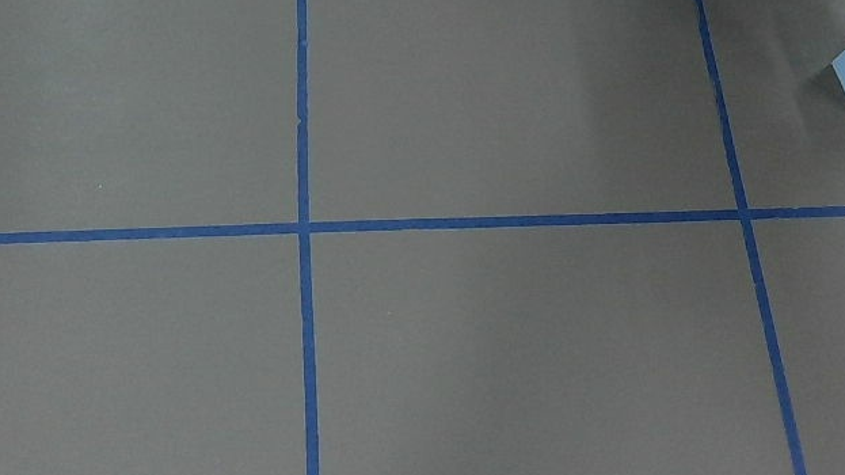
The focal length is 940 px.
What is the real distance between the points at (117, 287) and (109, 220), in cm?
6.0
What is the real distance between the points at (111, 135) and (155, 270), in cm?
13.7
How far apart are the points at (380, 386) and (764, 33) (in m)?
0.519
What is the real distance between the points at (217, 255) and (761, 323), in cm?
47.9
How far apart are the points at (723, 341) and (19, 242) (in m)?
0.617
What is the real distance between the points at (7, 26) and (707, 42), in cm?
68.6
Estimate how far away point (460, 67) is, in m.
0.908
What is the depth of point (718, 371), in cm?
80.2
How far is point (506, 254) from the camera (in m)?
0.834
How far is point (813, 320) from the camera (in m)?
0.821
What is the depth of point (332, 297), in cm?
80.9
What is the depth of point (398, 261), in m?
0.826
